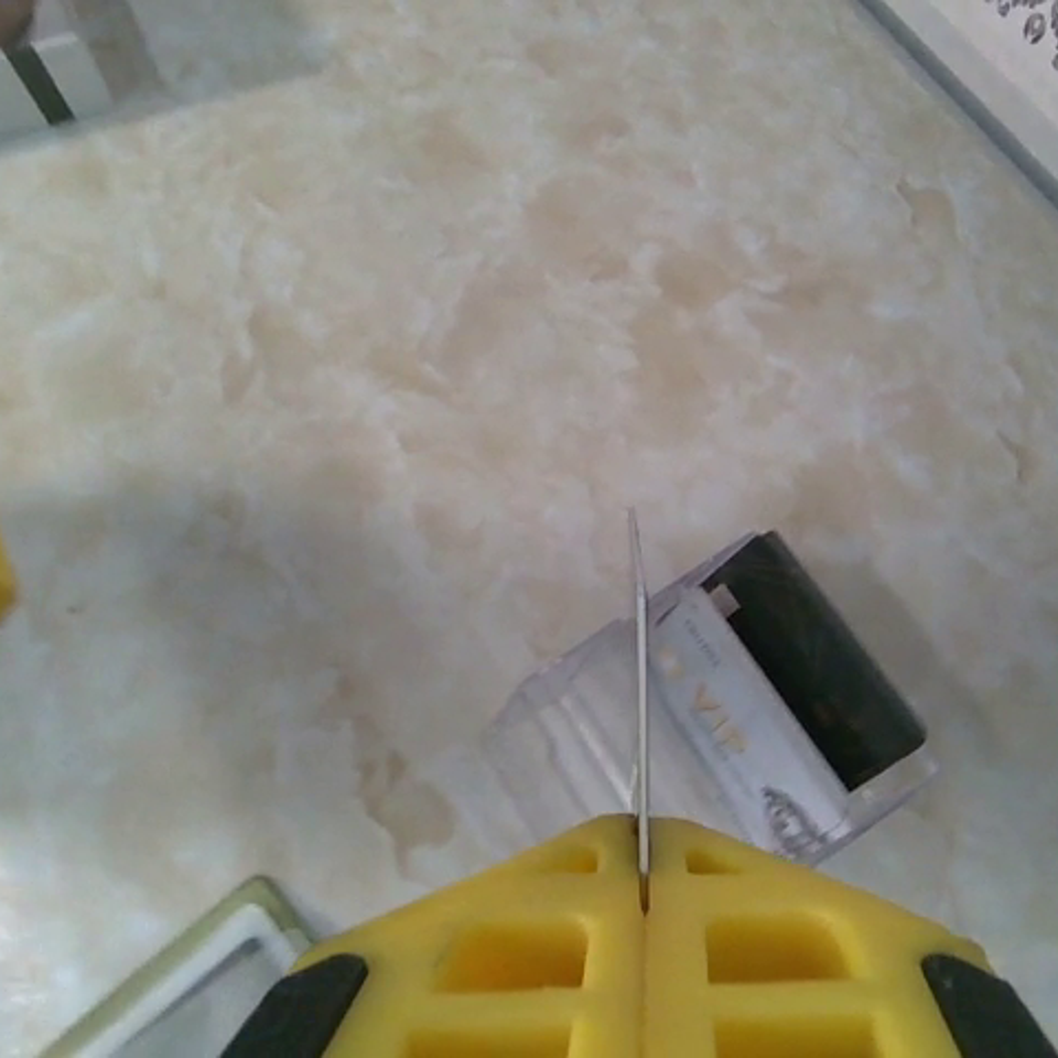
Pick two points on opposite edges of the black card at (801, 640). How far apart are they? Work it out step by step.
Real size: about 8.6 cm
Endpoints: (738, 551), (890, 765)
Size in the image = sqrt((890 - 738)^2 + (765 - 551)^2) = 262 px
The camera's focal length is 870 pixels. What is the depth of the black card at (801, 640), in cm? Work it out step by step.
Depth = focal length * real size / size in the image = 870 * 8.6 / 262 = 28.6 cm
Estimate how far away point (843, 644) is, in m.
0.286
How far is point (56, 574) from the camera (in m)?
0.343
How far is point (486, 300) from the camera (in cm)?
41.6
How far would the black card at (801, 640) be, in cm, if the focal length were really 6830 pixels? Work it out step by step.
Depth = focal length * real size / size in the image = 6830 * 8.6 / 262 = 224.2 cm
